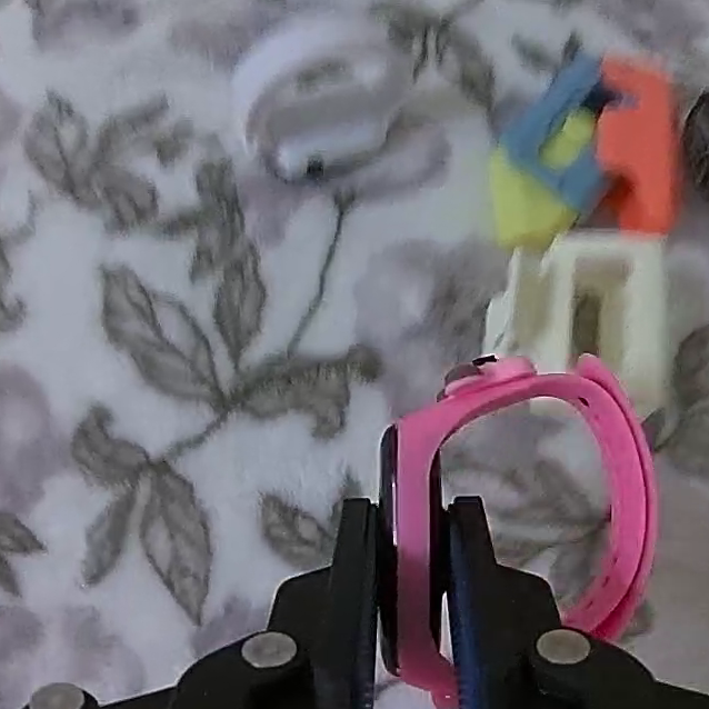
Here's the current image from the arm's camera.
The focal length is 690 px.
**Starting above the pink watch, does the gripper need to move right in the image to reach the white toy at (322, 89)?**
no

**If this photo were rotated 90 degrees clockwise, would the white toy be above or below the pink watch?**
above

**For a time-of-flight sensor at the lens, would the pink watch or the white toy return its echo earlier? Answer the pink watch or the white toy.**
the pink watch

